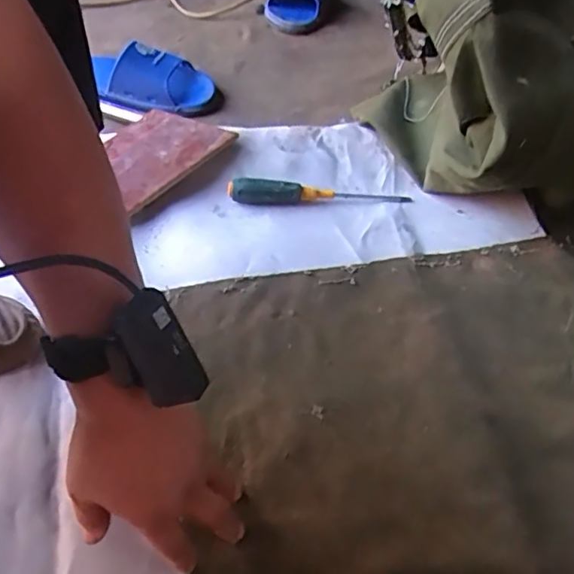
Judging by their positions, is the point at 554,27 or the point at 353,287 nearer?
the point at 554,27

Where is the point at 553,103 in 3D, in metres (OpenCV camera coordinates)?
(0.243, -0.167, 0.525)

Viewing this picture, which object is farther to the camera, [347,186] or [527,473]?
[347,186]

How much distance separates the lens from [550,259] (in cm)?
65.3

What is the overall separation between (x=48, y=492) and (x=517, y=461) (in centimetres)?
40.5

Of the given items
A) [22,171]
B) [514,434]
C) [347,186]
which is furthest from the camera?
[347,186]

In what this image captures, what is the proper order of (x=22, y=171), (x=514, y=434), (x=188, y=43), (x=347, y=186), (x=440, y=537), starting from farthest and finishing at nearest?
(x=188, y=43) → (x=347, y=186) → (x=514, y=434) → (x=440, y=537) → (x=22, y=171)

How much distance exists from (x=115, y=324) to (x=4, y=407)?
0.288m

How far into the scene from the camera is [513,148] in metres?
0.569

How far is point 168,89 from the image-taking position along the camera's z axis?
2.793 feet

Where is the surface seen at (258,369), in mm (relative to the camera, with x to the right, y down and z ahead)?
(-28, 81, 587)

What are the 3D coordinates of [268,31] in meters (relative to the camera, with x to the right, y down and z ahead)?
(-0.032, -0.453, 1.024)

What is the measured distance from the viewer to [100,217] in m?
0.358

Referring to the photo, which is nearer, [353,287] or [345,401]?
[345,401]

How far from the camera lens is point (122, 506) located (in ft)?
1.326

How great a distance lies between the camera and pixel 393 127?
2.529 ft

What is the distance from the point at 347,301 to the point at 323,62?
1.537 feet

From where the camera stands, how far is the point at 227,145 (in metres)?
0.743

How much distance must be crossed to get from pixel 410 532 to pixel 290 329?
0.721 ft

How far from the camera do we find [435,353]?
0.592 m

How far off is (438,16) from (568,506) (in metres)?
0.443

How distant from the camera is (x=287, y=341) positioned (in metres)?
0.597

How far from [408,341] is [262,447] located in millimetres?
182
